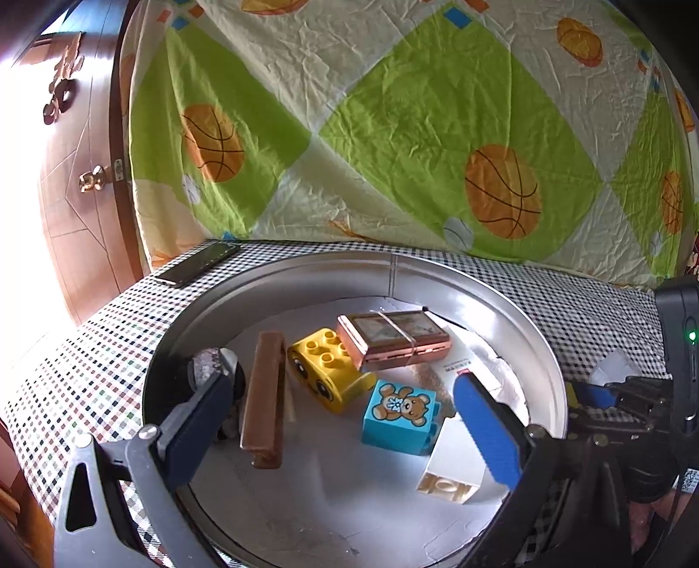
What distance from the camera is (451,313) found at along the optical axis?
25.2 centimetres

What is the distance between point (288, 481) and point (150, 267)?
1.935 ft

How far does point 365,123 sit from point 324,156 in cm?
9.0

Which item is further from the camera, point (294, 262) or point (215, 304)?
point (294, 262)

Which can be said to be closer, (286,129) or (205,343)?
(205,343)

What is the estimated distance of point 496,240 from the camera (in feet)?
1.342

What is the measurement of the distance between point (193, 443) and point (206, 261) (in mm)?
393

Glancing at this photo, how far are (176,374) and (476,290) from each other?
24.3 centimetres

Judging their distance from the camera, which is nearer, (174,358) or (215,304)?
(174,358)

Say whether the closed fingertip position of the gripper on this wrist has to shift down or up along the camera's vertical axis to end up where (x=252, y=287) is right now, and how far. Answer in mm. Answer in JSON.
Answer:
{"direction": "up", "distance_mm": 45}

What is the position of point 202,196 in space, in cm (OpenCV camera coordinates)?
(-27.2, -20.0, 44.3)

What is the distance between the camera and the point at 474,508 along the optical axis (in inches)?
4.15

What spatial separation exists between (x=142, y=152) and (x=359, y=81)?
0.454m

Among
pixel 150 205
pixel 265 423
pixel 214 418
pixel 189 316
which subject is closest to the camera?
pixel 214 418

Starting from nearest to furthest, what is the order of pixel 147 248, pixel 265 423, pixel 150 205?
pixel 265 423 → pixel 150 205 → pixel 147 248

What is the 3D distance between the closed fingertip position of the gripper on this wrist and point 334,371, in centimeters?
3.3

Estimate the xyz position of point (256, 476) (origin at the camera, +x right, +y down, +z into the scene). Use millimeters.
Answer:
(-52, 107, 130)

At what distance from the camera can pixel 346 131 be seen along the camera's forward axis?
360mm

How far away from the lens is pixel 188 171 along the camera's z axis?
16.42 inches

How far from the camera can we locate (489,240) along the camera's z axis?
41.3 centimetres

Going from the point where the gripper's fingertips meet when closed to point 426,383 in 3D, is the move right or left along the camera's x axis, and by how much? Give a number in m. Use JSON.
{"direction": "right", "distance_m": 0.058}

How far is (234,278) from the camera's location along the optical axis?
0.739 feet

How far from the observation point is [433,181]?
37.4 cm

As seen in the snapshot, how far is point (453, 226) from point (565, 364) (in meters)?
0.294

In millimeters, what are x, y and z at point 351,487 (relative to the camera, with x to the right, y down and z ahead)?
(6, 110, 128)

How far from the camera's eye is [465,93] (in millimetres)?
280

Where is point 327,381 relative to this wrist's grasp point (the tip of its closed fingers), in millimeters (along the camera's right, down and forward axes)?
(-8, 16, 30)
